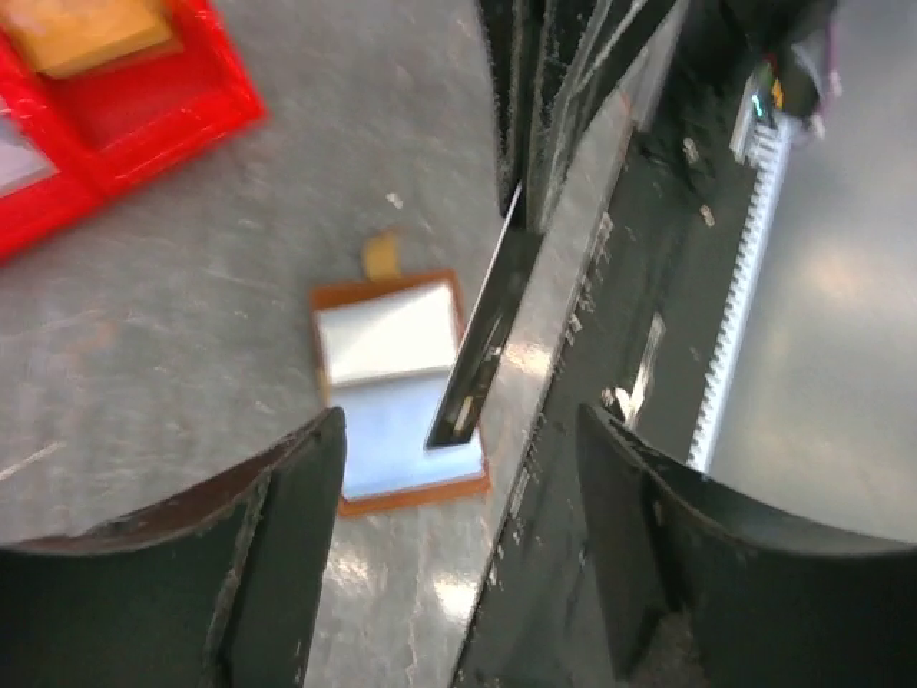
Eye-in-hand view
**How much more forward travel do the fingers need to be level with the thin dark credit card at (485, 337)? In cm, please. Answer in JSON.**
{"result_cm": 2.0}

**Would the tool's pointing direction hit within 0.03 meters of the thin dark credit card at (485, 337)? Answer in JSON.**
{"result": true}

